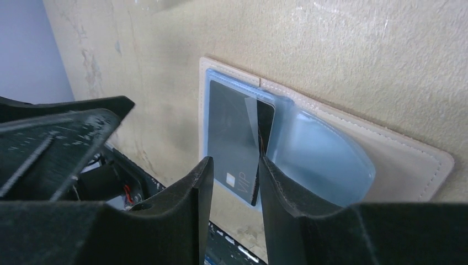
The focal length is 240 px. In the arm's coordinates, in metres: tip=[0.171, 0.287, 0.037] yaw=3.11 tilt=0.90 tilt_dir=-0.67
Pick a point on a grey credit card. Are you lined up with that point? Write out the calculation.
Grey credit card: pixel (241, 115)
Going straight down, the gripper lands at: (254, 152)
Offset right in the picture ≈ -0.011 m
Offset up in the picture ≈ 0.024 m
Picture right, in the arm's axes = (cos(yaw), sin(yaw)) = (cos(3.11), sin(3.11)) = (-1.000, 0.032)
Picture up, in the arm's axes = (-sin(yaw), cos(yaw)) = (-0.032, -1.000)
Move = offset right × picture right + offset up × picture up = -0.011 × (-1.000, 0.032) + 0.024 × (-0.032, -1.000) = (0.010, -0.024) m
Goal = tip + move = (0.171, 0.287) + (0.010, -0.024) = (0.181, 0.263) m
Length of the move = √(0.010² + (-0.024)²) = 0.026 m
Lined up (within 0.02 m)? 0.026 ≥ 0.02, so no
